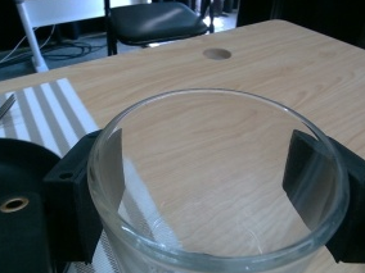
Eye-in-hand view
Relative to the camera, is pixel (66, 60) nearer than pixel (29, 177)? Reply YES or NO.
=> NO.
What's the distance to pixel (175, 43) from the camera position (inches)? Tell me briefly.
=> Approximately 20.2 inches.
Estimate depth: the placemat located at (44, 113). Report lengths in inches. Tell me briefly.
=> Maybe 13.3 inches.
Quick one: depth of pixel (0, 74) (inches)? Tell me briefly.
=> Close to 59.6 inches.
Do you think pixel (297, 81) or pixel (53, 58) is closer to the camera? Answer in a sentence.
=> Pixel (297, 81) is nearer.
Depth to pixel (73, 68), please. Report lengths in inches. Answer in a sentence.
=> The camera is 16.9 inches from pixel (73, 68).
